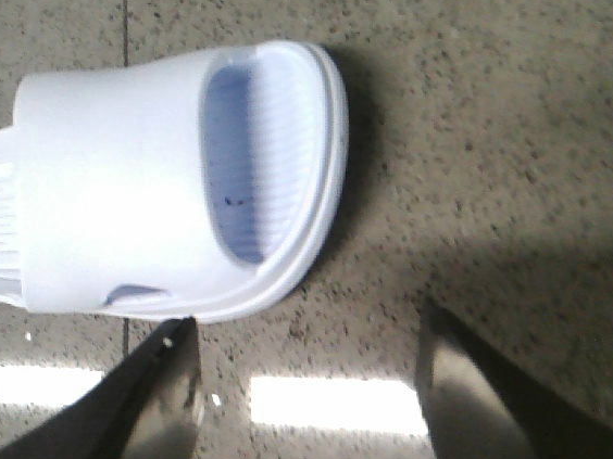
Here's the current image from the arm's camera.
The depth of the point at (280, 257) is 186 millimeters.
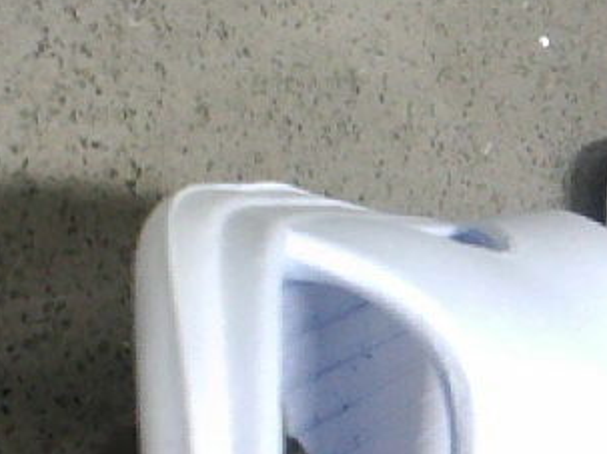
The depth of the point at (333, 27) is 301 millimeters.
